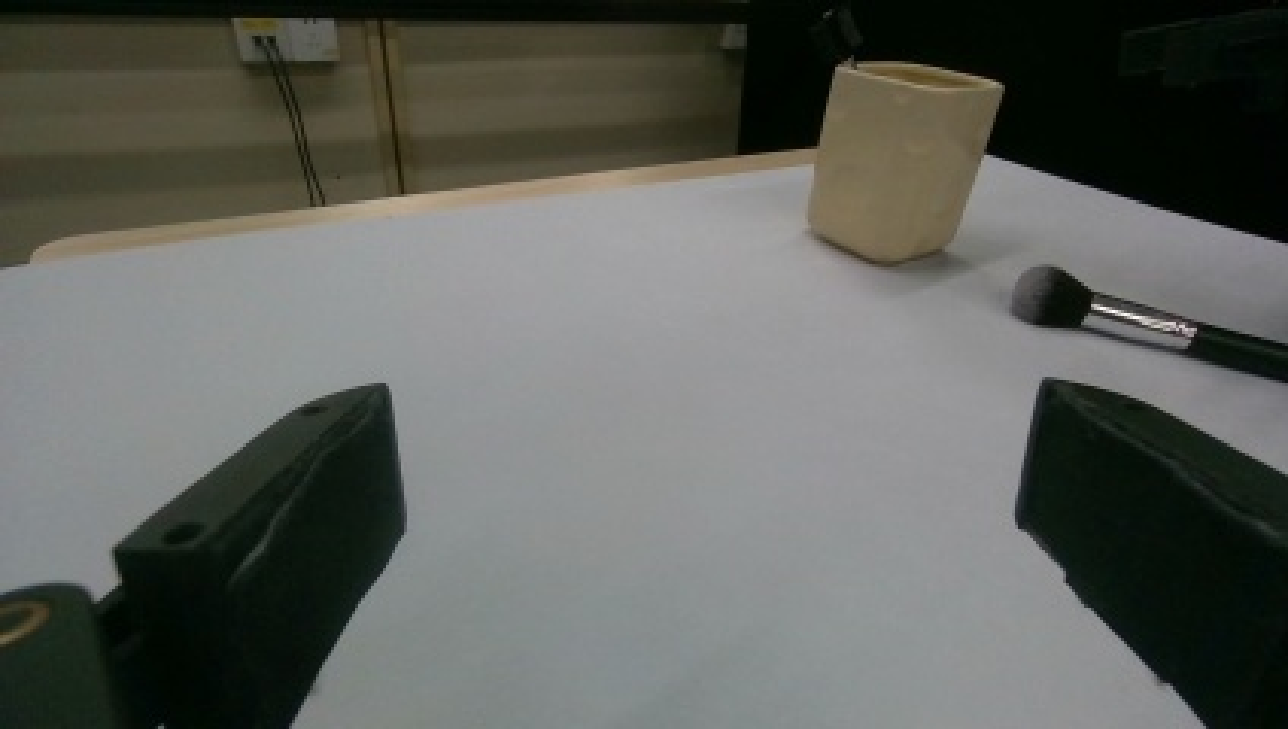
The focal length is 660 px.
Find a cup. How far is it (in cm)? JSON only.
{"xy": [909, 116], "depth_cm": 36.9}
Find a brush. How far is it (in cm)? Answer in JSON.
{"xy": [1052, 299], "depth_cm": 36.0}
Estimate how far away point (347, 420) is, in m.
0.08
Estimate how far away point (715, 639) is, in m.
0.19
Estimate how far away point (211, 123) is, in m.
1.22
